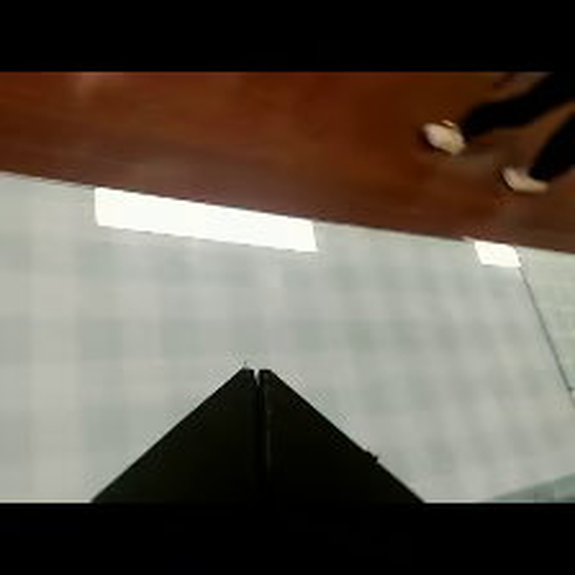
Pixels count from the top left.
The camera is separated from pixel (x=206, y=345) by 58.0 centimetres.
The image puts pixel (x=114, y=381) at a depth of 51.6 centimetres.
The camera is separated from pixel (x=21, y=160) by 56.0 centimetres.
